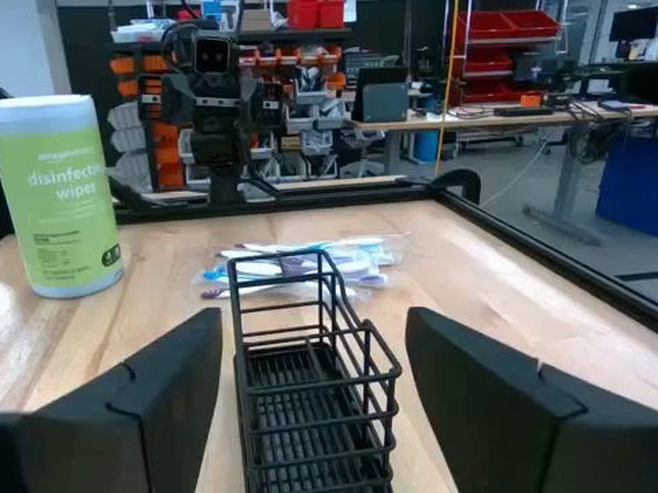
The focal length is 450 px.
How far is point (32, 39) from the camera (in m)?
4.69
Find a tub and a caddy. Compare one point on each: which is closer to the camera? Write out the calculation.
Tub: at (52, 193), depth ≈ 45.9 cm
Caddy: at (303, 362), depth ≈ 37.3 cm
Comparison: 37.3 < 45.9
Answer: caddy
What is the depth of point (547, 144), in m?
4.45
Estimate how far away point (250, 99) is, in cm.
60.0
